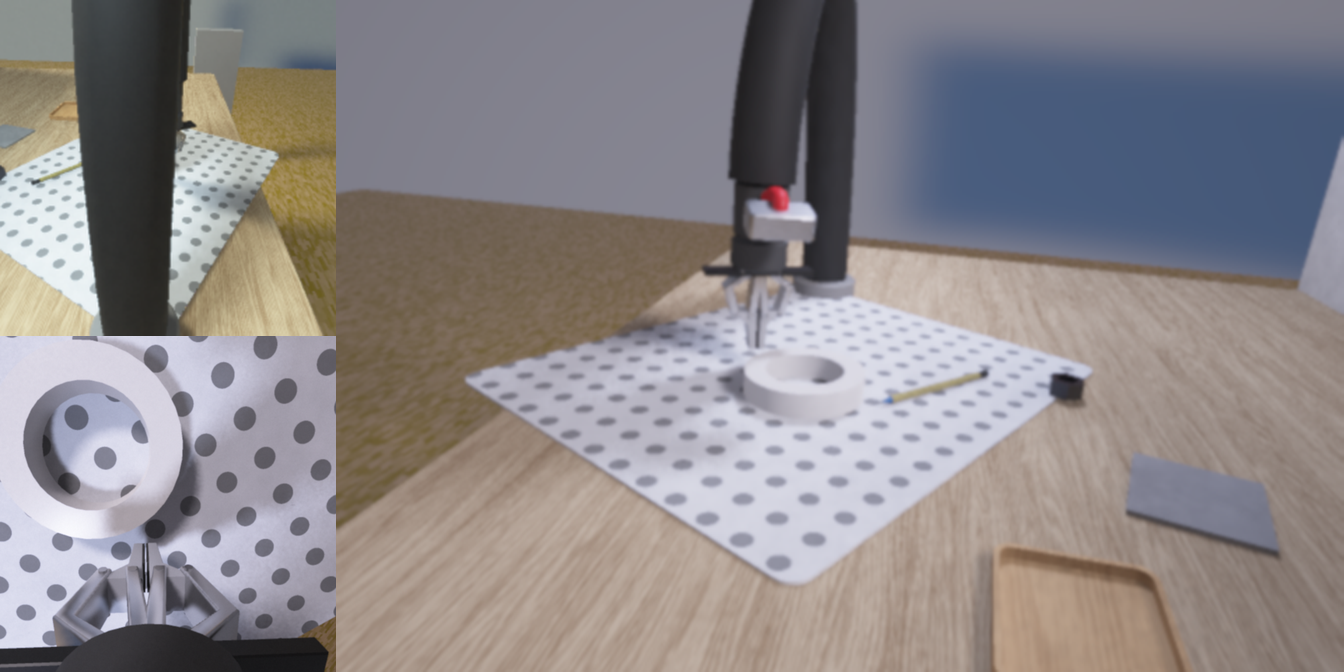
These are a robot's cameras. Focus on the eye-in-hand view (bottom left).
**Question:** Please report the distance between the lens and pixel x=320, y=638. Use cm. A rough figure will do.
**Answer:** 128 centimeters

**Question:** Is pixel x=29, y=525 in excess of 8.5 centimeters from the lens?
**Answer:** yes

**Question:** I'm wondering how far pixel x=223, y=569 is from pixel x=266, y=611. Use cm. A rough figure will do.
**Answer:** 6 centimeters

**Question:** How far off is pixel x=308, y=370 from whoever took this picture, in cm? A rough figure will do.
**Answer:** 15 centimeters

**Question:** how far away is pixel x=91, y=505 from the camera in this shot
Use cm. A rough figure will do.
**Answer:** 14 centimeters

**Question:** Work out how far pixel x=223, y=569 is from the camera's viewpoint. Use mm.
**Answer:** 176 millimeters

